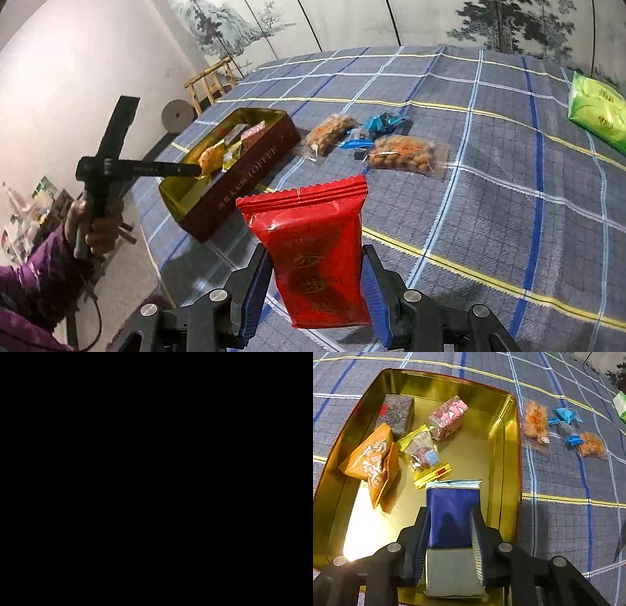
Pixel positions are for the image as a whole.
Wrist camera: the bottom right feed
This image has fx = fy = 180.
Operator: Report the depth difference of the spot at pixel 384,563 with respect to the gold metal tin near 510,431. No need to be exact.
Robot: Around -15 cm
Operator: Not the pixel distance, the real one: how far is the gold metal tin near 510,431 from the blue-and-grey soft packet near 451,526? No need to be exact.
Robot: Around 13 cm
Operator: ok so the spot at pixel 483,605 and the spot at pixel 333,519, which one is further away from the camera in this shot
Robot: The spot at pixel 333,519
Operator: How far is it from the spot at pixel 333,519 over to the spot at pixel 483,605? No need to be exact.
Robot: Around 17 cm
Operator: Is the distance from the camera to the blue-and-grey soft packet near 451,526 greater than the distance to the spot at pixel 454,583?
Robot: Yep
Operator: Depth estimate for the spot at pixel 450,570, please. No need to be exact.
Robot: Around 15 cm
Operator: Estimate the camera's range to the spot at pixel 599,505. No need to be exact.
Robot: Around 24 cm
